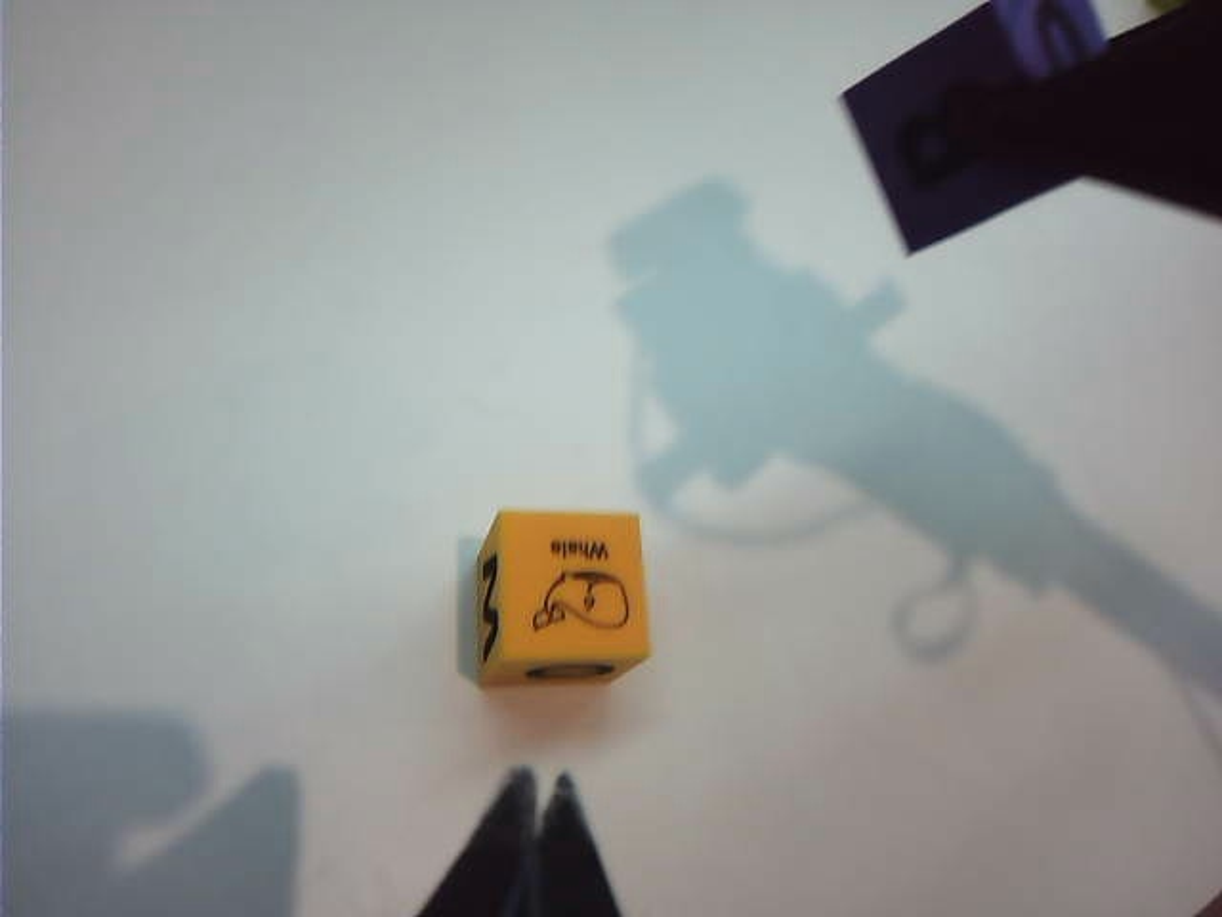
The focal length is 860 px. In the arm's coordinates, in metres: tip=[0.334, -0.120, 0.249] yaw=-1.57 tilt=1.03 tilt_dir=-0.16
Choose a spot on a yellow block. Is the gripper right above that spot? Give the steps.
Yellow block: pixel (562, 616)
Where the gripper would land: (415, 895)
Error right in the image: about 0.033 m
Error up in the image: about 0.081 m
Image right, in the arm's axes = (cos(yaw), sin(yaw)) = (cos(-1.57), sin(-1.57)) = (0.001, -1.000)
Image up, in the arm's axes = (-sin(yaw), cos(yaw)) = (1.000, 0.001)
Move = error right * image right + error up * image up = 0.033 * (0.001, -1.000) + 0.081 * (1.000, 0.001) = (0.081, -0.033) m
Target = tip + move = (0.334, -0.120) + (0.081, -0.033) = (0.415, -0.153) m
Length of the move = sqrt(0.081^2 + (-0.033)^2) = 0.087 m
Lined up (within 0.02 m)? 0.087 >= 0.02, so no
